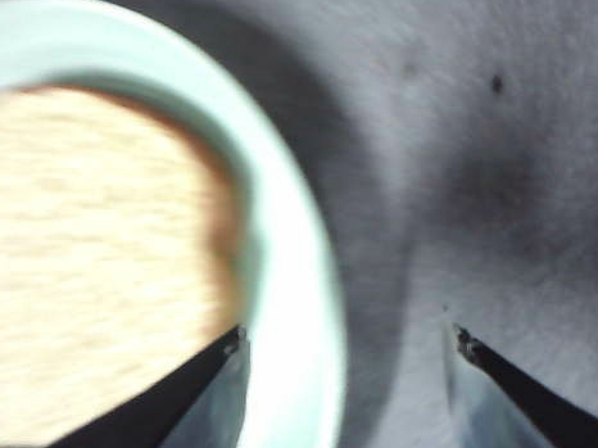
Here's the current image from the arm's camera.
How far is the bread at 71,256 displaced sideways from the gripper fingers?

The off-center distance of the bread at 71,256 from the gripper centerline is 8.6 cm to the left.

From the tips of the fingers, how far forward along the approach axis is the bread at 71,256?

Measured along the approach axis, the fingertips are short of the bread at 71,256 by 5.0 cm.

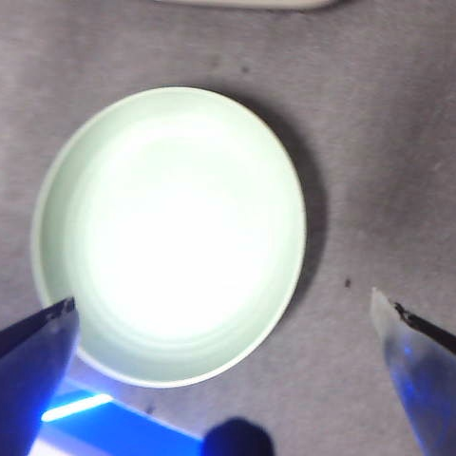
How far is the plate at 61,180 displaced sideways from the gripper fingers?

The off-center distance of the plate at 61,180 from the gripper centerline is 12.3 cm to the left.

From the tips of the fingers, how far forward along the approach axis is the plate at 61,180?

Measured along the approach axis, the fingertips are short of the plate at 61,180 by 19.2 cm.

